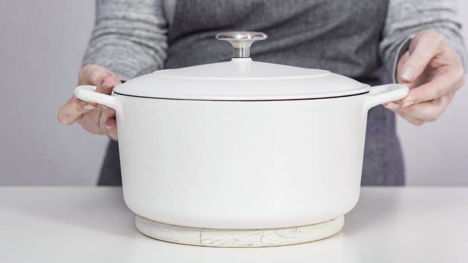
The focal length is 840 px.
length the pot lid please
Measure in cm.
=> 25.5 centimeters.
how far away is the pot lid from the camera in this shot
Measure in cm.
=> 83.1 centimeters.
